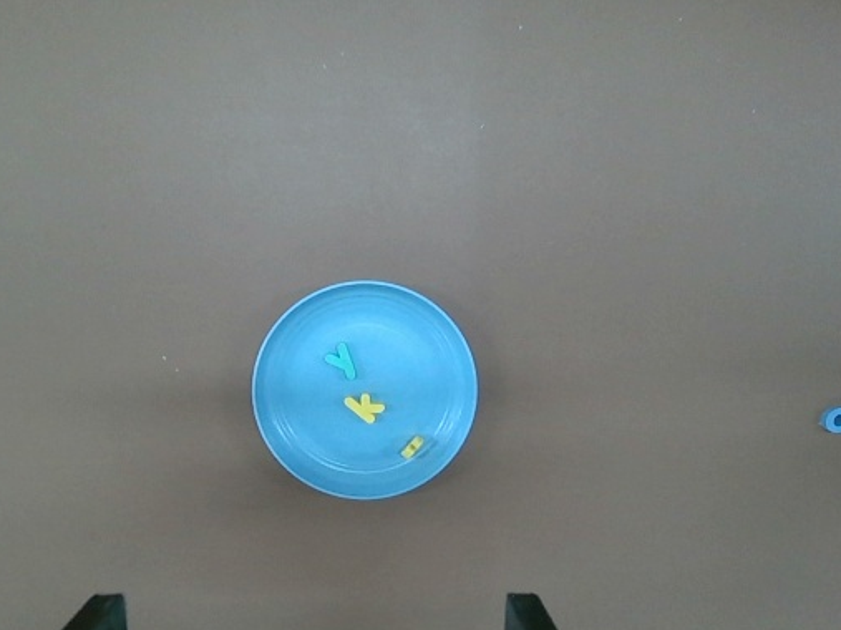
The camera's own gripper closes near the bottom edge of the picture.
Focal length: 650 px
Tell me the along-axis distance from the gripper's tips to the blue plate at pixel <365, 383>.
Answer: 0.421 m along the approach axis.
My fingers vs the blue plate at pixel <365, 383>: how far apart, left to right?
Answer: Best guess: 0.016 m right.
